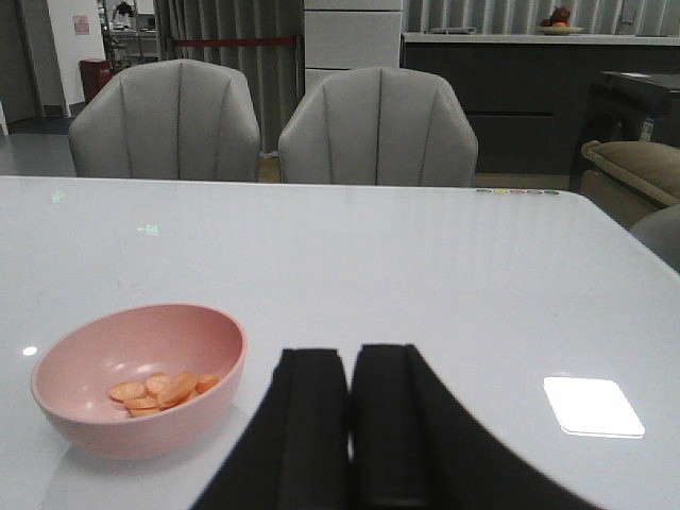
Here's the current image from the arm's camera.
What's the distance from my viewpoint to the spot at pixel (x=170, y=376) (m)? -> around 0.400 metres
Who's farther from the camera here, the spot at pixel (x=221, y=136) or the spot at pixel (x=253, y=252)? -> the spot at pixel (x=221, y=136)
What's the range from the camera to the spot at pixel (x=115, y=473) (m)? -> around 0.330 metres
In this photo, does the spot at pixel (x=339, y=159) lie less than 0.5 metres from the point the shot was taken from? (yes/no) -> no
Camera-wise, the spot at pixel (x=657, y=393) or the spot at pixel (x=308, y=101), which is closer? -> the spot at pixel (x=657, y=393)
